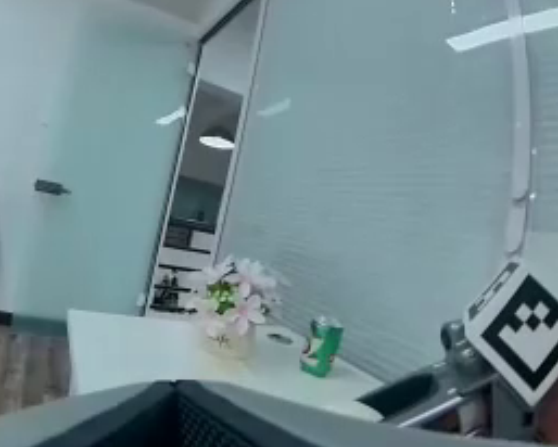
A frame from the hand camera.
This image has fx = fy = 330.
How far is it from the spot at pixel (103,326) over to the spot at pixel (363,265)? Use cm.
Approximately 64.5 centimeters
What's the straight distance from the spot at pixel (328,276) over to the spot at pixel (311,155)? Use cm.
Approximately 40.7 centimeters
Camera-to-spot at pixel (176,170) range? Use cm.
Approximately 230.2 centimeters
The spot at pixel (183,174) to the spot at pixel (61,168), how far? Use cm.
Approximately 89.0 centimeters
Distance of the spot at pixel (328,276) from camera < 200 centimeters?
Yes
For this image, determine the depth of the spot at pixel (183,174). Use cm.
Approximately 235.3 centimeters
